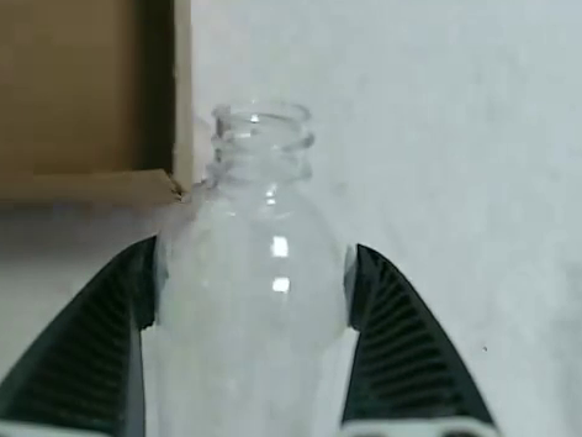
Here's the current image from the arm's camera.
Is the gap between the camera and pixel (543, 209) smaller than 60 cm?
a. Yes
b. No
a

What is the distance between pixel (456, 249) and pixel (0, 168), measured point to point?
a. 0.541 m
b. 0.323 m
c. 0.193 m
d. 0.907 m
c

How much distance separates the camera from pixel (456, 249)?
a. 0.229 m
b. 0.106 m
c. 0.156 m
a

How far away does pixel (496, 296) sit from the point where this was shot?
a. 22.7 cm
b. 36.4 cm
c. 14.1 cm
a

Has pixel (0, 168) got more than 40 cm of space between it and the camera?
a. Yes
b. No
b

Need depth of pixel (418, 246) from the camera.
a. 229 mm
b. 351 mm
a

